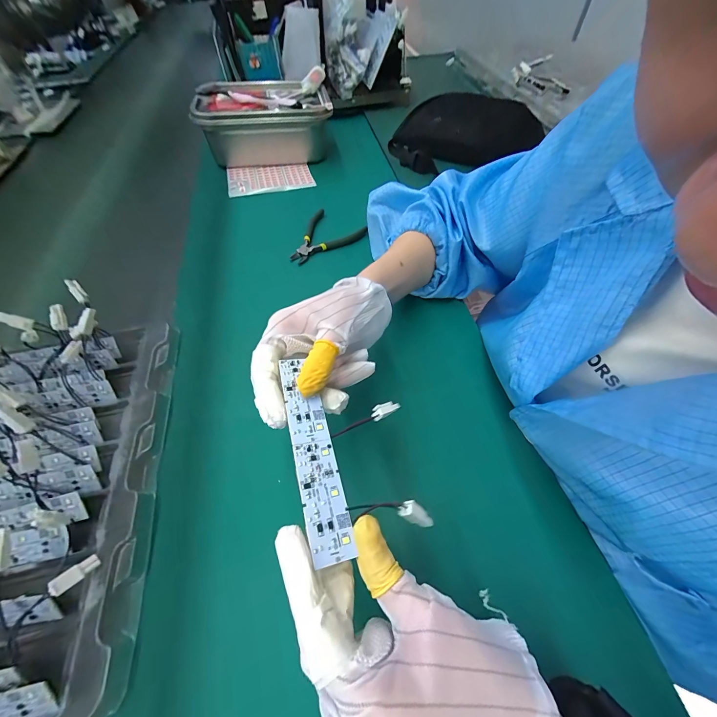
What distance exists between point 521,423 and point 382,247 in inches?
10.86

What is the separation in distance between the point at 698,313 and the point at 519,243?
166 millimetres

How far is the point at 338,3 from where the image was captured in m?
0.612

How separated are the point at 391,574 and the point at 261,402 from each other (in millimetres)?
123

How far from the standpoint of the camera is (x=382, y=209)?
15.44 inches

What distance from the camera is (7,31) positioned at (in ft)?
2.168

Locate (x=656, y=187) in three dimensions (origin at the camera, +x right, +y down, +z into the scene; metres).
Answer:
(0.163, -0.094, 0.169)

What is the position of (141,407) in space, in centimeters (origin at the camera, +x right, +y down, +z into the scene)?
(-20.2, 4.5, 28.9)

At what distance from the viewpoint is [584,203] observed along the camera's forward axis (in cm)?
23.4

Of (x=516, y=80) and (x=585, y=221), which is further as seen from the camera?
(x=516, y=80)

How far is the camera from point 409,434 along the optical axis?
0.353 metres

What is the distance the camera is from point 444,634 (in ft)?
0.453

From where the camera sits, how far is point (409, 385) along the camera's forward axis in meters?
0.364

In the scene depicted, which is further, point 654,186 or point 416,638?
point 654,186

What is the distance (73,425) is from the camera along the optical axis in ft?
0.915

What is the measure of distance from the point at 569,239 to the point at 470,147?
0.461 m

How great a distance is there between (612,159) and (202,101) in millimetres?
631

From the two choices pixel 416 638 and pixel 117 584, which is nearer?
pixel 416 638

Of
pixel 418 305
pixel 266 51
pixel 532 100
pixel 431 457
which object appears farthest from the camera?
pixel 532 100

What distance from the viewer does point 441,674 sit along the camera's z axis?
127mm

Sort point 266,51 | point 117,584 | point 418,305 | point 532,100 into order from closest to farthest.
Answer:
point 117,584 → point 418,305 → point 266,51 → point 532,100

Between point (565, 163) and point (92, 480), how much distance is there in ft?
1.493

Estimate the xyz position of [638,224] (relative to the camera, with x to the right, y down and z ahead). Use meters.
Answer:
(0.159, -0.076, 0.176)
